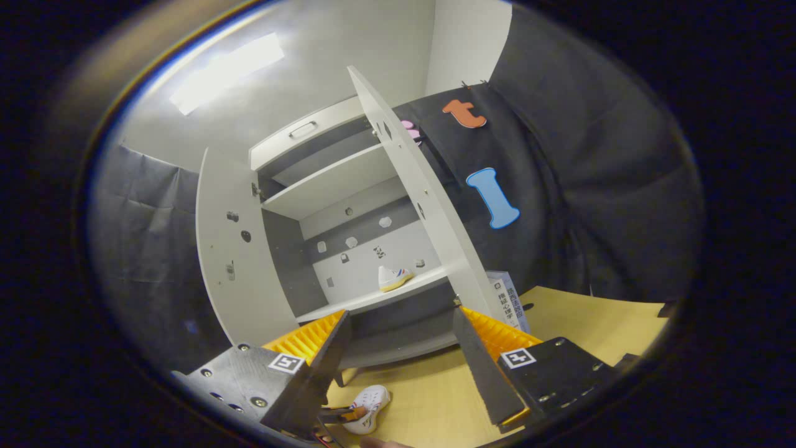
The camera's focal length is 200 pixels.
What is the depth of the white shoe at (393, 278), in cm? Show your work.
Real size ≈ 8.6 cm
Edges: (379, 278), (409, 278)
Size in the image = 409 − 379 = 30 px
Depth = focal length × real size / size in the image = 200 × 8.6 / 30 = 57.3 cm
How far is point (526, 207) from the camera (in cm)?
81.6
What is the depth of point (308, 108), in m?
1.61
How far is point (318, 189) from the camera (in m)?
0.69
